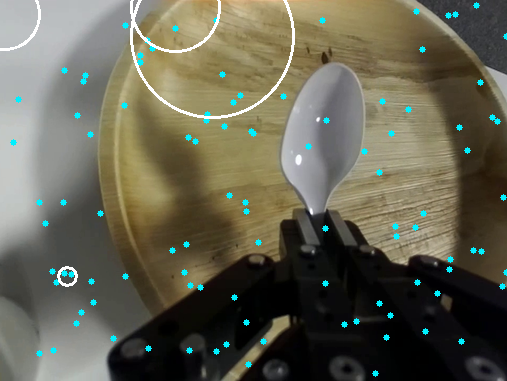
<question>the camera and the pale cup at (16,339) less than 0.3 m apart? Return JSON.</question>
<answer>{"estimate": true}</answer>
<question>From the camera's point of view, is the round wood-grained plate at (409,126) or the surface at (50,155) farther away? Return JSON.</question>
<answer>{"estimate": "round wood-grained plate at (409,126)"}</answer>
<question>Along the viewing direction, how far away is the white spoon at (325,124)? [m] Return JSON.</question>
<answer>{"estimate_m": 0.169}</answer>
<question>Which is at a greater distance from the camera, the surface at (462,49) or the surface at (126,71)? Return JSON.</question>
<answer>{"estimate": "surface at (462,49)"}</answer>
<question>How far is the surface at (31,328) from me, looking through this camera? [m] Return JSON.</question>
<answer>{"estimate_m": 0.153}</answer>
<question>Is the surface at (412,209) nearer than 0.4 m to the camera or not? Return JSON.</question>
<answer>{"estimate": true}</answer>
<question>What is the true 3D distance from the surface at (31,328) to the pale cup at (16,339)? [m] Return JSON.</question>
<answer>{"estimate_m": 0.010}</answer>
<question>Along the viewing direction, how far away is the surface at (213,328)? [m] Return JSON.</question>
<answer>{"estimate_m": 0.093}</answer>
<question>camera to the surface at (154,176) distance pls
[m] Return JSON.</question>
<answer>{"estimate_m": 0.176}</answer>
